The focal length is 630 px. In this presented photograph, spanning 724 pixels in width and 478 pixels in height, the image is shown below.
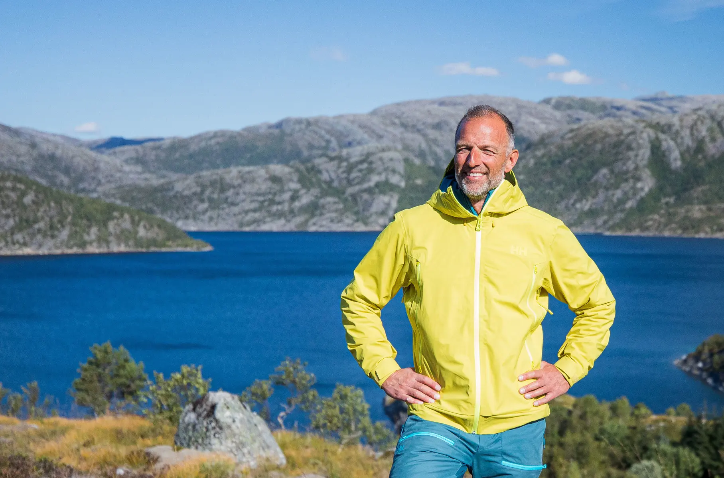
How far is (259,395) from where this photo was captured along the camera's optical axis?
1271 inches

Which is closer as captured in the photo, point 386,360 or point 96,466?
point 386,360

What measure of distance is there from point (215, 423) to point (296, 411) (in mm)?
42573

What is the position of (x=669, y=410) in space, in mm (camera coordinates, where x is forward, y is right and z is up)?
(43469, 21293, -11889)

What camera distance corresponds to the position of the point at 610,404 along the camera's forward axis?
37.8 m

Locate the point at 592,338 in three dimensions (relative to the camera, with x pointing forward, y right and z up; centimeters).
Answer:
(360, 132, -57)

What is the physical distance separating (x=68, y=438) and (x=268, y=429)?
134 inches

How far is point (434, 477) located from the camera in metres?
3.23

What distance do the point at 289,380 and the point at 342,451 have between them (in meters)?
24.1

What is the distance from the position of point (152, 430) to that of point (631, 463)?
9233mm

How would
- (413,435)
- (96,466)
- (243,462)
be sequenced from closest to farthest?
(413,435) < (96,466) < (243,462)

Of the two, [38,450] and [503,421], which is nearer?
[503,421]

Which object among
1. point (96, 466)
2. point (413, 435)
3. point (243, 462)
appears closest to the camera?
point (413, 435)

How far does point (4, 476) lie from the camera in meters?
6.79

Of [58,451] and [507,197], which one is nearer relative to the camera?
[507,197]

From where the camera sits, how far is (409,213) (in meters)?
3.64

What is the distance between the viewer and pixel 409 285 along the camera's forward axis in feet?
12.4

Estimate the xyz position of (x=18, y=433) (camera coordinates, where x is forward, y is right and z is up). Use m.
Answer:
(11.31, -6.20, -3.51)

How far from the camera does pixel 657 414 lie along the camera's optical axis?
4956 cm

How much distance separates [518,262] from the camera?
3439 mm

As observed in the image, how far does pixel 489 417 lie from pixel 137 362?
6650cm

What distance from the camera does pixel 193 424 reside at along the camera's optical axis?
34.2 ft

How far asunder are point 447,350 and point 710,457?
25.0 feet
